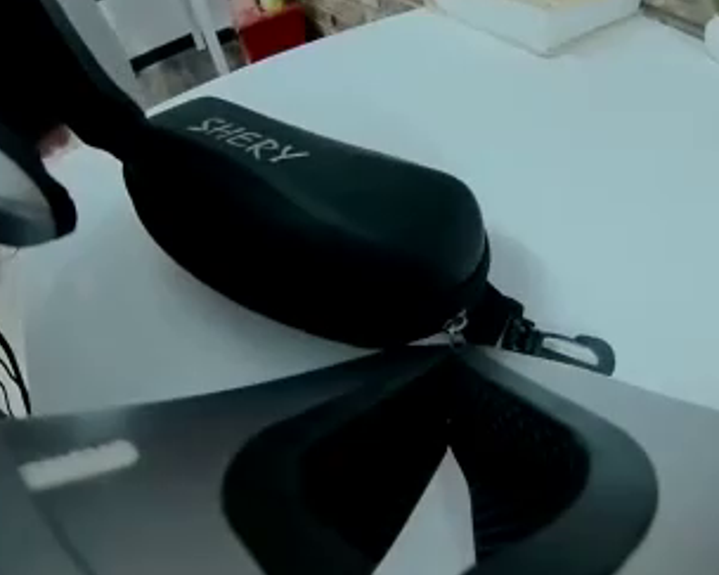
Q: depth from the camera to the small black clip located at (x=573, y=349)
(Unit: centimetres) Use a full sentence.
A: The photo places the small black clip located at (x=573, y=349) at a depth of 12.6 cm.
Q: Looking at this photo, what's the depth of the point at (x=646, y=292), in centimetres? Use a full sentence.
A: From the lens, the point at (x=646, y=292) is about 12.4 cm away.
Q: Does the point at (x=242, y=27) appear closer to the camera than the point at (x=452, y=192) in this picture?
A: No.
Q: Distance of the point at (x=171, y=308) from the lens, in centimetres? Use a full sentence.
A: From the lens, the point at (x=171, y=308) is about 16.2 cm away.
